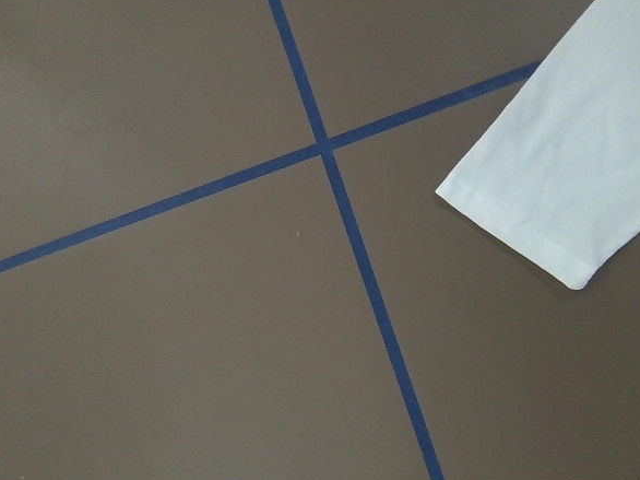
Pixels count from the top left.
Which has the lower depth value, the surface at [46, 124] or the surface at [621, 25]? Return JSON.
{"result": "surface at [621, 25]"}

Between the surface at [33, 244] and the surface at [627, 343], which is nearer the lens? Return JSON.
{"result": "surface at [627, 343]"}

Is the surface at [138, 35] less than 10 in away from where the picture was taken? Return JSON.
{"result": false}

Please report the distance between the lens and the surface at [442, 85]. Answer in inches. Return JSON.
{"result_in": 15.8}

